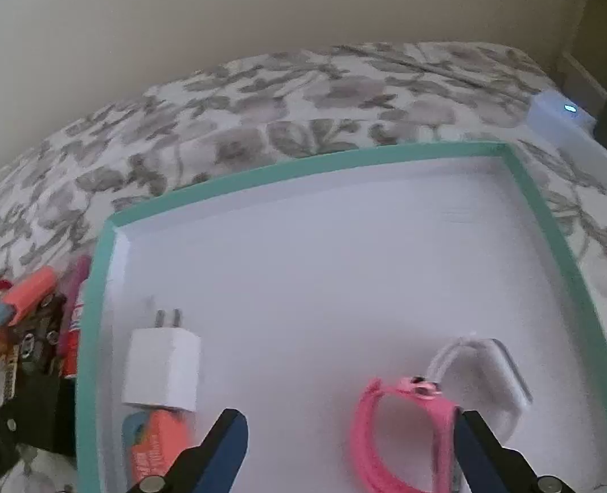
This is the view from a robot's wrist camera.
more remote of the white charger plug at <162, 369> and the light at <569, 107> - the light
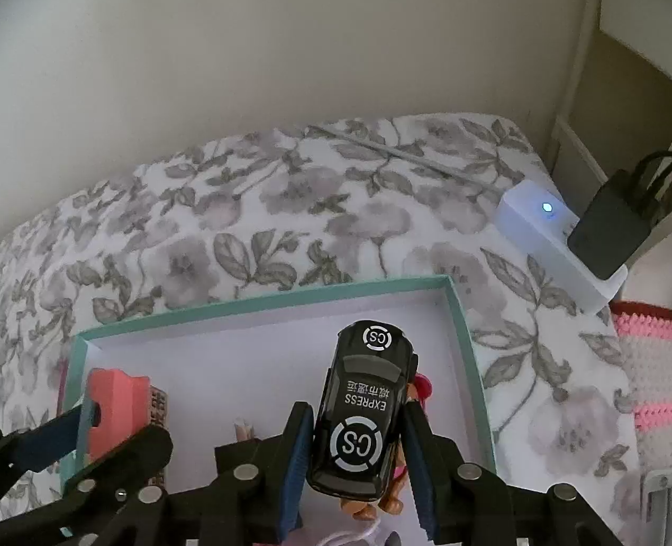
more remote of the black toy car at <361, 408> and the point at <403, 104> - the point at <403, 104>
